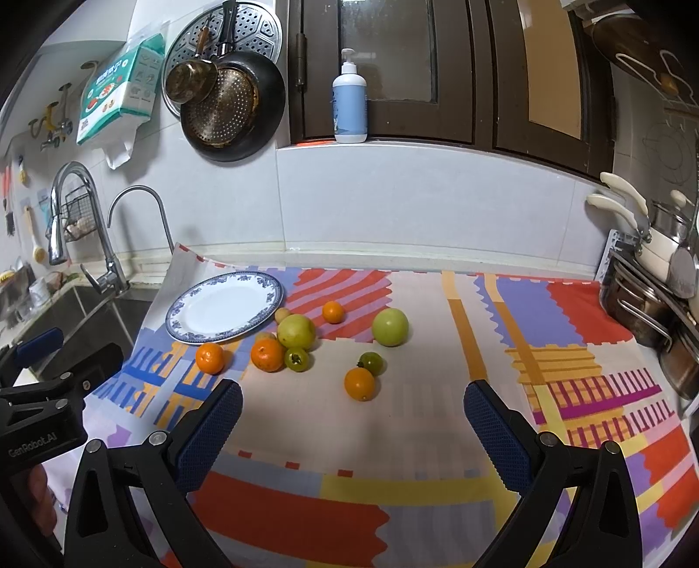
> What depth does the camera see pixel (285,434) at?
roughly 24.1 centimetres
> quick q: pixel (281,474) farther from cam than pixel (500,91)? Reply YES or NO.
NO
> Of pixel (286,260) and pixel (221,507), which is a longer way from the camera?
pixel (286,260)
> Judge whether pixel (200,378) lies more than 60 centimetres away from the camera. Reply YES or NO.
NO
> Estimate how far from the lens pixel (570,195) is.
roughly 37.6 centimetres
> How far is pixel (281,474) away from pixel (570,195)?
roughly 64.5 centimetres
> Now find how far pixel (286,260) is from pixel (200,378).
roughly 29.6 centimetres
